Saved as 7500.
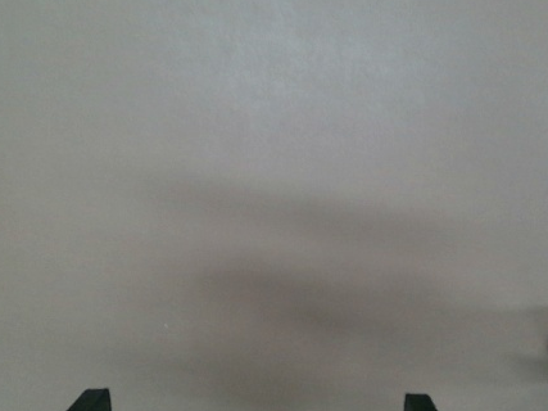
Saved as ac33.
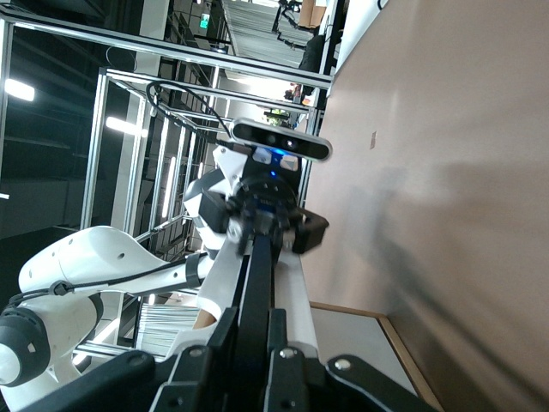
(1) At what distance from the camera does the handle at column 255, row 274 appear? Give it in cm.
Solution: Around 18.5cm.
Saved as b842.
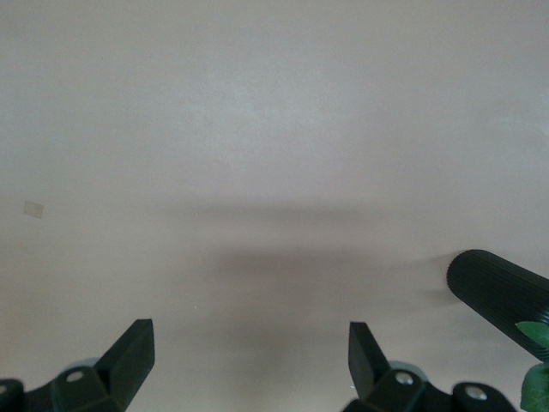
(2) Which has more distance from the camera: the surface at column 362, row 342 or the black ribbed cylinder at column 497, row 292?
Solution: The black ribbed cylinder at column 497, row 292.
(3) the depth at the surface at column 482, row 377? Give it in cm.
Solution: Around 61.7cm.
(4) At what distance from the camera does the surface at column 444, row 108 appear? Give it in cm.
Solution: Around 53.1cm.
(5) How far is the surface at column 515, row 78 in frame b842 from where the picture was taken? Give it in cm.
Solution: Around 52.8cm.
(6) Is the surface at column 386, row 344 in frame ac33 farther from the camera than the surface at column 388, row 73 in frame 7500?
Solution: No.
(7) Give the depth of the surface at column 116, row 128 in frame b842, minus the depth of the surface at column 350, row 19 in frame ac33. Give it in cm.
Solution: -53.2cm.
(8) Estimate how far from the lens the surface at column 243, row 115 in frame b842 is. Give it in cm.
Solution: Around 52.0cm.
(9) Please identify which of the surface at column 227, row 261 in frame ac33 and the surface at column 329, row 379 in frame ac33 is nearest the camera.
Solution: The surface at column 329, row 379 in frame ac33.
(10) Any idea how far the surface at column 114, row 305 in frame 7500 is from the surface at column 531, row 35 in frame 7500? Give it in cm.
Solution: Around 52.8cm.
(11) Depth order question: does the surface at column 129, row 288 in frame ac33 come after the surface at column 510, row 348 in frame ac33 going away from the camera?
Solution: Yes.
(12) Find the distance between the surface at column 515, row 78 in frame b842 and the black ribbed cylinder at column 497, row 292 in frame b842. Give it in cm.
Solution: Around 34.2cm.
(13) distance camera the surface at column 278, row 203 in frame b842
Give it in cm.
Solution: Around 54.5cm.
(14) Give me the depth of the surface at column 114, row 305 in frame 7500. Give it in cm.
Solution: Around 56.4cm.
